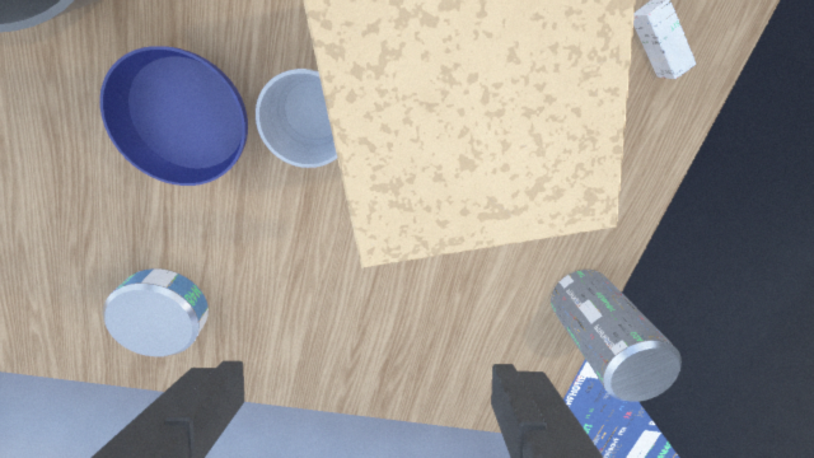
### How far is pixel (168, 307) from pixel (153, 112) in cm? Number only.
17

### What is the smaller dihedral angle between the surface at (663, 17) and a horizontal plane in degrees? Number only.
0

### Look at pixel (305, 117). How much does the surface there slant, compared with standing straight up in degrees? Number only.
90

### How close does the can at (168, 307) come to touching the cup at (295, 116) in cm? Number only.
17

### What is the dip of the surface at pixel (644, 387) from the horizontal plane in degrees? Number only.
0

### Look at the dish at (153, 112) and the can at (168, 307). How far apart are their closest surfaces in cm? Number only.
10

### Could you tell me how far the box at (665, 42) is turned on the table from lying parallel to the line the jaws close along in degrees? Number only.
52

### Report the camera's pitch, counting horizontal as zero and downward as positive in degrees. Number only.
65

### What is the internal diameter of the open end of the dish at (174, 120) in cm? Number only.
10

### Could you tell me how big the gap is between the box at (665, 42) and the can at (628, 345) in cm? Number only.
19

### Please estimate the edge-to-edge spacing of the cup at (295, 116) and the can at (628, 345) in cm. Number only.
26

